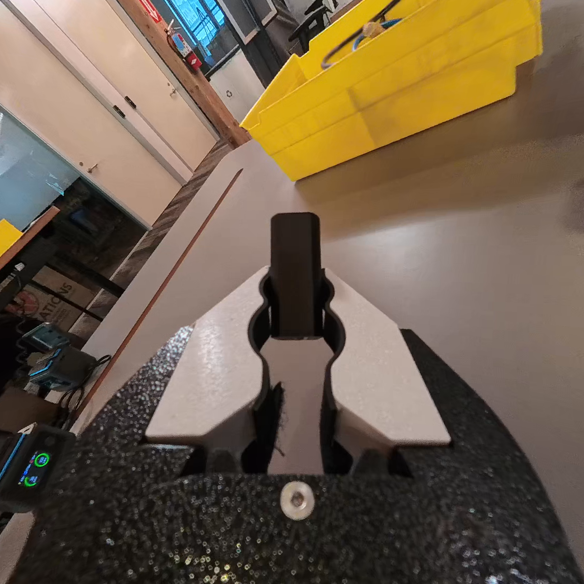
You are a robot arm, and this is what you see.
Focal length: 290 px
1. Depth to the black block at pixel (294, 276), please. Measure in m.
Roughly 0.114 m from the viewpoint.
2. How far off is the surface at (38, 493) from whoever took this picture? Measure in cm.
Somewhere near 29.4 cm.
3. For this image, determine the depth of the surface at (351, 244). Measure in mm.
I'd say 275 mm.
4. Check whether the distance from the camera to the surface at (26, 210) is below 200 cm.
No.
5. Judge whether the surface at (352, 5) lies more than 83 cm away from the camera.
Yes.
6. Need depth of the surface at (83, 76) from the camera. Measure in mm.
3492 mm or so.
